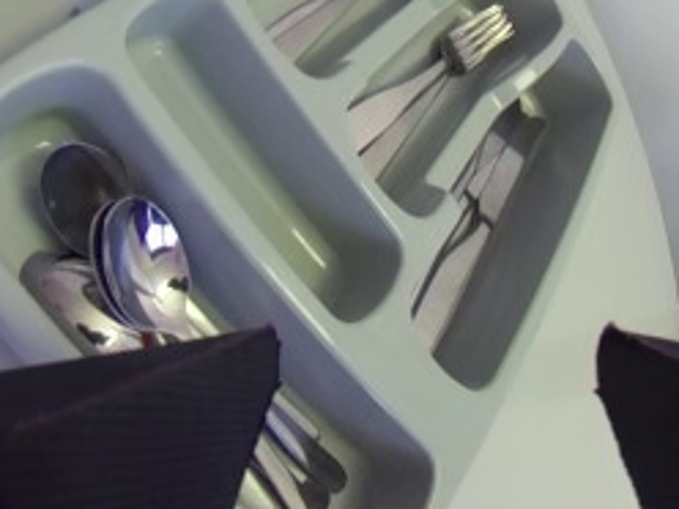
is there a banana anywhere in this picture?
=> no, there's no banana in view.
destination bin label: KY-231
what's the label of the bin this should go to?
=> KY-231
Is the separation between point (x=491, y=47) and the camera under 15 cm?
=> no
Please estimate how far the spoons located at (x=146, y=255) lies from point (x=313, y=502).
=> 10.7 cm
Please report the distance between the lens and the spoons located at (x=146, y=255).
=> 17.7 cm
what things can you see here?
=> cutlery, a divided tray, dark gripper fingers
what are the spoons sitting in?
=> a compartment of the tray
